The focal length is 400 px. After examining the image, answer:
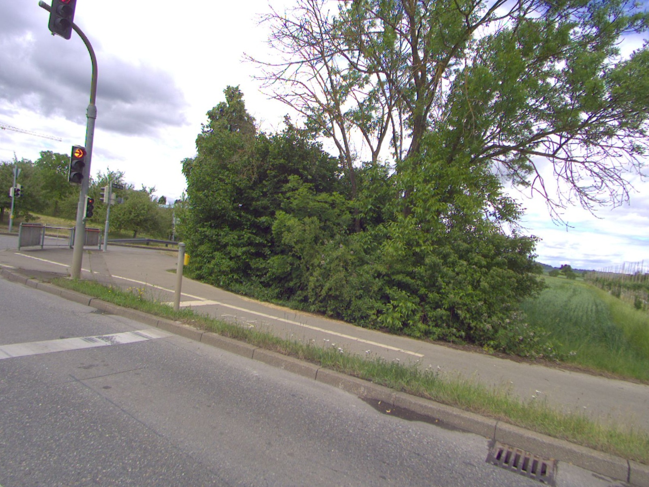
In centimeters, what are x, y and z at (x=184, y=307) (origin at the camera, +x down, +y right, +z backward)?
(138, -314, -891)

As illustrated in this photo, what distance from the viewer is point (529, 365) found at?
866cm

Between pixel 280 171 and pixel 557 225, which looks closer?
pixel 557 225

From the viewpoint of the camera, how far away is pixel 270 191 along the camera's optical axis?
13139 mm

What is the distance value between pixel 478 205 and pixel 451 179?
6.13 feet

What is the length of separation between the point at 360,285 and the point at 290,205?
320 centimetres

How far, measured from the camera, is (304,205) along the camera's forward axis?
38.4ft

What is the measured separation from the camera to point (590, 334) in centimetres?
1223

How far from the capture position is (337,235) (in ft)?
36.3

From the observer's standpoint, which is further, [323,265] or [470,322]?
[323,265]

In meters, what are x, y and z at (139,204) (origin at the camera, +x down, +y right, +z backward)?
(-4.26, -21.30, -45.84)

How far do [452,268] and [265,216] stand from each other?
6247 mm

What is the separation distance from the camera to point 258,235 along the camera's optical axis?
13770mm

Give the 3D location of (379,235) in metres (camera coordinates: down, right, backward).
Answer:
(-0.23, 1.74, -12.80)

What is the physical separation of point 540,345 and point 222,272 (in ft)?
31.0

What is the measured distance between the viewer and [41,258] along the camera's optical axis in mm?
14173

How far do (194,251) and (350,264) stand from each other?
22.3 ft

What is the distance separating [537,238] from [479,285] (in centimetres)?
181

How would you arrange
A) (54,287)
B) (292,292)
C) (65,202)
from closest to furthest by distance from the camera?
(54,287), (292,292), (65,202)

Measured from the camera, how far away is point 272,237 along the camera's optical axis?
13.1 m

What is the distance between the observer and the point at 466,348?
9337 mm

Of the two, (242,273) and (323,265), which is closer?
(323,265)

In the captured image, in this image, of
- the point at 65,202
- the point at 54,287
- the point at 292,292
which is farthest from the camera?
the point at 65,202
